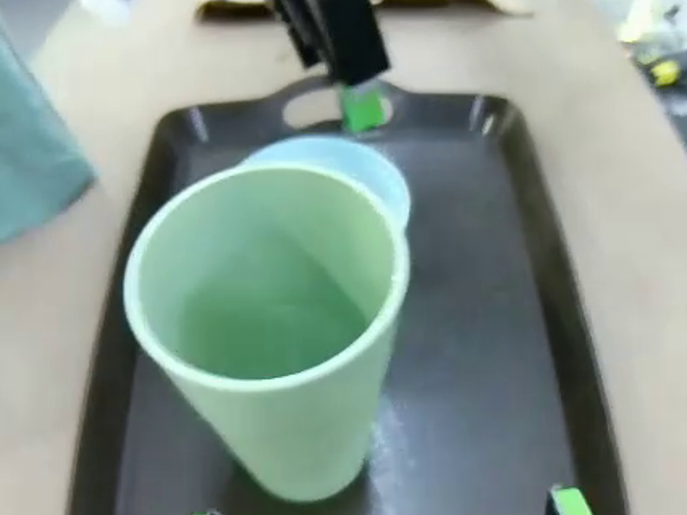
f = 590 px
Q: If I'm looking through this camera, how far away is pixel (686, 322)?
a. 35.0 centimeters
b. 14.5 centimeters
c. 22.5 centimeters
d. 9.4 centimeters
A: a.
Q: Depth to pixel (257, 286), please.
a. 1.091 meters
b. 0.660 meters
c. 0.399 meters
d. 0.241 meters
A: d.
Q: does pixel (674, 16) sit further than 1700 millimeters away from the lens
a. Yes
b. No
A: b.
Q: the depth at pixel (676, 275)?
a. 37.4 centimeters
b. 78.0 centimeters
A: a.
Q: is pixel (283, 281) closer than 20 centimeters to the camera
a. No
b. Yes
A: a.
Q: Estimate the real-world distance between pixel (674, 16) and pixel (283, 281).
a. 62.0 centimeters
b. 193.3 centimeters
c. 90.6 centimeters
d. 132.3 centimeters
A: c.
